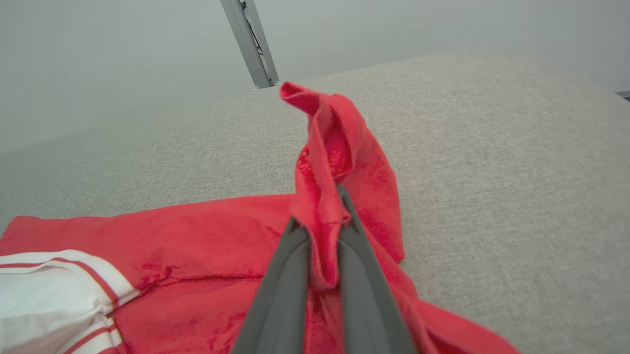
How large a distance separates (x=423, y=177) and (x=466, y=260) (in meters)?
0.066

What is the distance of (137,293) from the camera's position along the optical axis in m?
0.166

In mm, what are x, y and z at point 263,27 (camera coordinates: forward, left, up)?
(566, 110, 318)

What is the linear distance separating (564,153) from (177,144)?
35.3cm

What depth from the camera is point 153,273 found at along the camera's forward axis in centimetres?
16.8

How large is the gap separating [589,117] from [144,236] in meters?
0.355

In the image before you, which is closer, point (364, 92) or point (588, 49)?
point (364, 92)

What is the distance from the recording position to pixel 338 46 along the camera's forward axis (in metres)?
0.589

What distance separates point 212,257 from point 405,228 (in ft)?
0.399

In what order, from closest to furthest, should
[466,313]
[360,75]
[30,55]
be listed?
[466,313] → [360,75] → [30,55]

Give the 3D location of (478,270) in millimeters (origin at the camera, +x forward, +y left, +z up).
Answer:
(140, -89, -51)

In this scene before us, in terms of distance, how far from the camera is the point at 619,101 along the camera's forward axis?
0.210 metres

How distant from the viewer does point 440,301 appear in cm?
13.3

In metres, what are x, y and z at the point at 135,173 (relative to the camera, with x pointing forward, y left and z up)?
(0.269, 0.179, 0.003)

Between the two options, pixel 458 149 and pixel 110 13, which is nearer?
pixel 458 149

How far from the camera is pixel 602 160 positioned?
0.559 feet

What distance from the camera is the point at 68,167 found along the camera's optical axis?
0.317 metres

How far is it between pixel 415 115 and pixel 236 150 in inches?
6.82

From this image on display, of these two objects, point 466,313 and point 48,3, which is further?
point 48,3

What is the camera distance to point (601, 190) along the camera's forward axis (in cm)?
15.6

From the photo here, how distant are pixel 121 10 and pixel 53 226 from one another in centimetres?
53.2

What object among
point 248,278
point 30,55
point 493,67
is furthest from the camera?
point 30,55

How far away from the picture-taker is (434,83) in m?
0.281
